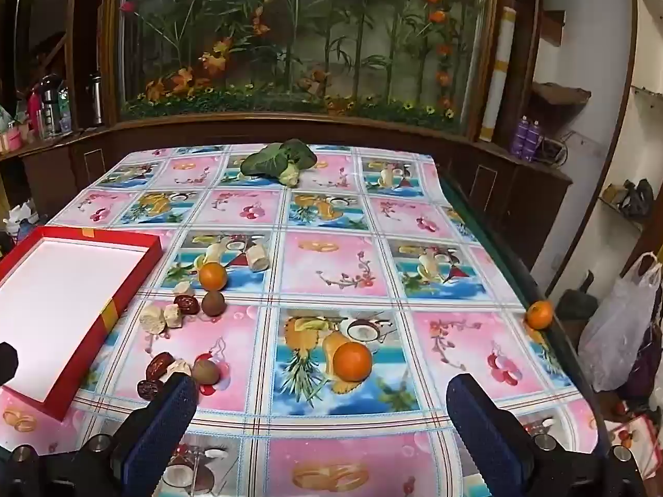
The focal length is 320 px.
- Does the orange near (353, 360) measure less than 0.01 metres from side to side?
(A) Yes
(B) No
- B
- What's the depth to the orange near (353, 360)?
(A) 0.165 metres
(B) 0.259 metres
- B
